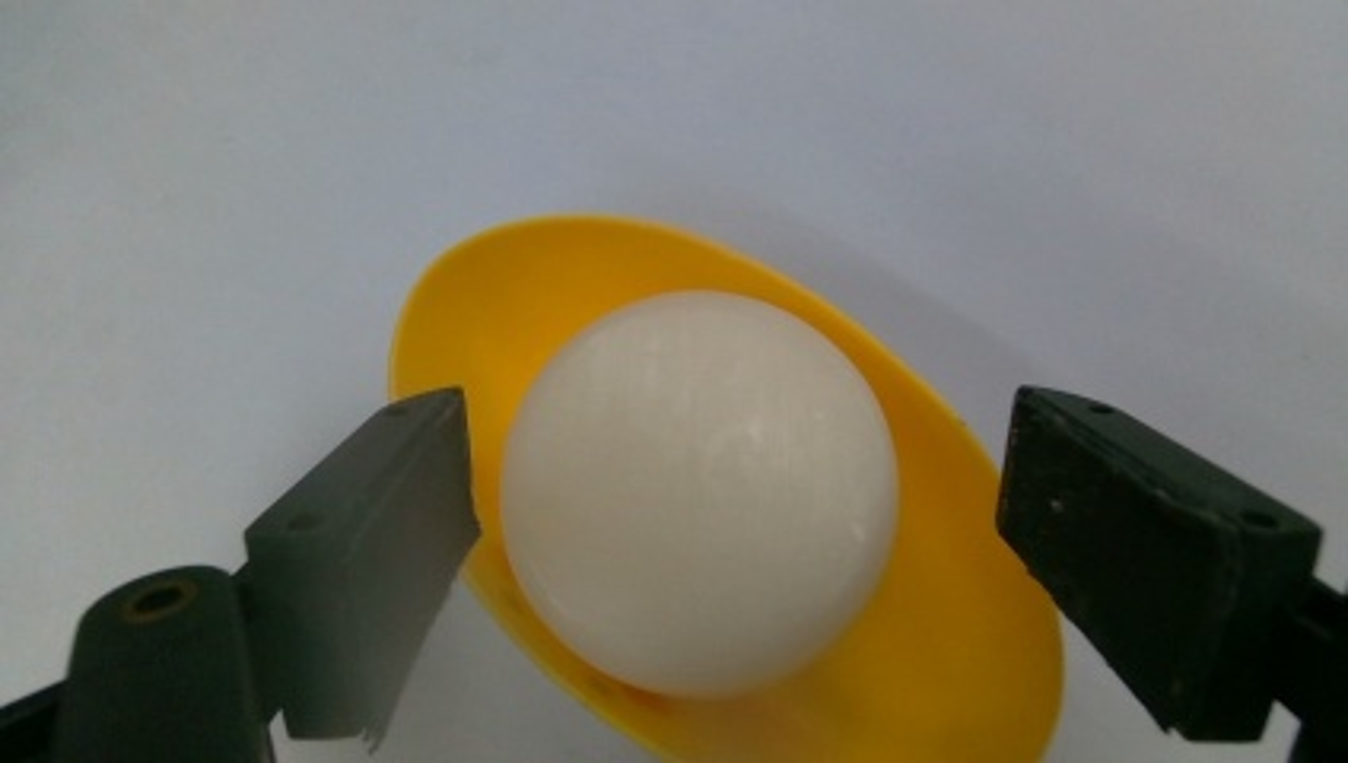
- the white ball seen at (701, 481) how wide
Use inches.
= 2.4
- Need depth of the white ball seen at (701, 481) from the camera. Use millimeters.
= 106
